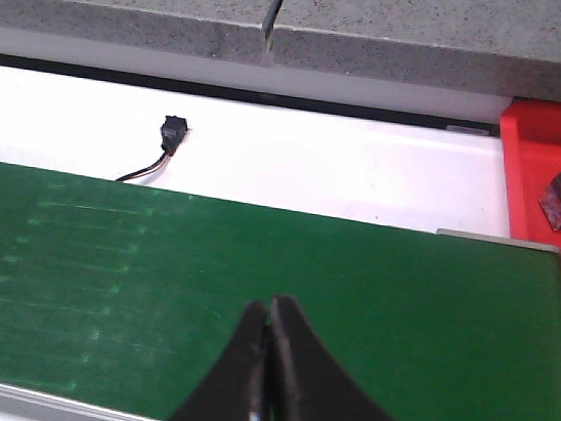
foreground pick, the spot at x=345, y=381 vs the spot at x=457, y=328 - The spot at x=345, y=381
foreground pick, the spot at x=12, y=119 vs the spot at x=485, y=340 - The spot at x=485, y=340
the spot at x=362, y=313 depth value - 11.7 inches
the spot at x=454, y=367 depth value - 11.0 inches
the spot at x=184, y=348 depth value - 11.2 inches
